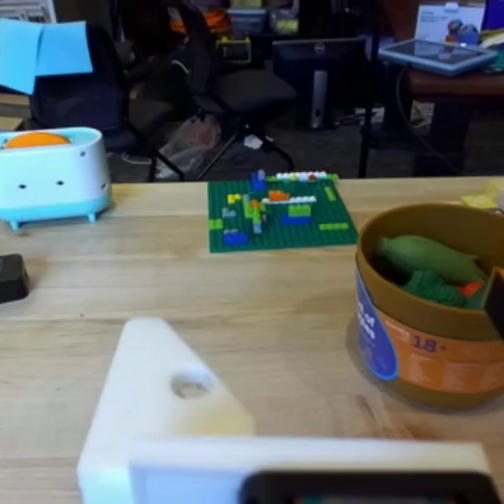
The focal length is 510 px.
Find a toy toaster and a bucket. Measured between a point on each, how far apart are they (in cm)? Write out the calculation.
Toy toaster: pixel (41, 168), depth ≈ 56.1 cm
Bucket: pixel (433, 349), depth ≈ 33.9 cm
Gap in the image plane ≈ 38.7 cm
Depth gap = 56.1 - 33.9 = 22.2 cm
Distance = sqrt(gap in the image plane^2 + depth gap^2) = sqrt(38.7^2 + 22.2^2) = 44.6 cm
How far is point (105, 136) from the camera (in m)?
2.167
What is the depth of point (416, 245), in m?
0.399
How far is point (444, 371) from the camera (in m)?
0.346
